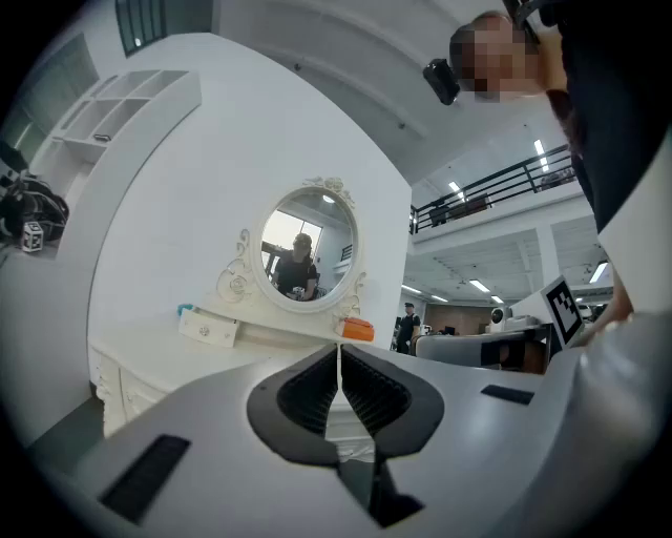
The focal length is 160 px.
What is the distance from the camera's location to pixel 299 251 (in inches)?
29.49

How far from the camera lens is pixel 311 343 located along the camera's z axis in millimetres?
670

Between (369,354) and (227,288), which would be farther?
(227,288)

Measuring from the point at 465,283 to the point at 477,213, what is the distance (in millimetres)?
2821

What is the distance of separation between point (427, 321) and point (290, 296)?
5.813m

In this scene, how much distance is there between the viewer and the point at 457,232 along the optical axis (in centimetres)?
253.7

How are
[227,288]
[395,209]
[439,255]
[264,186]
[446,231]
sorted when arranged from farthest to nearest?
[439,255] > [446,231] > [395,209] > [264,186] > [227,288]

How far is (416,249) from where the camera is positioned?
351.5 centimetres

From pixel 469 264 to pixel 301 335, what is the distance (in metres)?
4.240

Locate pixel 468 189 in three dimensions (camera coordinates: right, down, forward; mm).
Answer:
(2750, -1665, 2574)

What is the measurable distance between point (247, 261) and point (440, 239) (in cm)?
342.6

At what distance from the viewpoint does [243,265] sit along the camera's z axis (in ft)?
1.937

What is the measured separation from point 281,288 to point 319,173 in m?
0.634

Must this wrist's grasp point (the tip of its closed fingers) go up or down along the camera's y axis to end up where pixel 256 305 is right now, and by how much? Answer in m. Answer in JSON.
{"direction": "down", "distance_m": 0.097}

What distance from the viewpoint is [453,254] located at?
3.045 metres

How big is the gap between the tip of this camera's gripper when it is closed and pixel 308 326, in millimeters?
625

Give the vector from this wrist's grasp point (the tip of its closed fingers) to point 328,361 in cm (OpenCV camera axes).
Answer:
(-1.4, 0.5, -1.9)

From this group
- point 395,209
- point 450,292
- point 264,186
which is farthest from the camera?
point 450,292

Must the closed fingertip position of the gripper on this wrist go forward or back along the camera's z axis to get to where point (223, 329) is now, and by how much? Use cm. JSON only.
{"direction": "forward", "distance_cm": 27.7}

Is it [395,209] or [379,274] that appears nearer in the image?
[379,274]

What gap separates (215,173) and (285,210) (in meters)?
0.391

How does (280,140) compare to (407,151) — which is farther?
(407,151)

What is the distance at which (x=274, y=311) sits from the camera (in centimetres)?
62.9

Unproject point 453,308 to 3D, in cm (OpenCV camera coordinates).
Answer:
(394.6, 136.9, 467.0)

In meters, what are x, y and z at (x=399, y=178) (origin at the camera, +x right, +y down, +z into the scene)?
(0.508, -0.751, 1.162)

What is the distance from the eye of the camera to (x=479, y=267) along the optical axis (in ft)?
10.340

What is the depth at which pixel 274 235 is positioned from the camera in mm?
688
